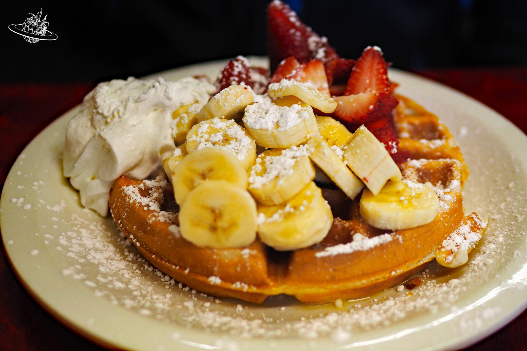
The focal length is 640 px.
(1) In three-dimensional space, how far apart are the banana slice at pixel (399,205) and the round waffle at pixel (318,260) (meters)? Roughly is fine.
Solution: About 0.04 m
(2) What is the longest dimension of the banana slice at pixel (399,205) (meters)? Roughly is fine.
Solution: About 0.03 m
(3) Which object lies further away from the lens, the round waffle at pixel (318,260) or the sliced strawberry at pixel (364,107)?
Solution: The sliced strawberry
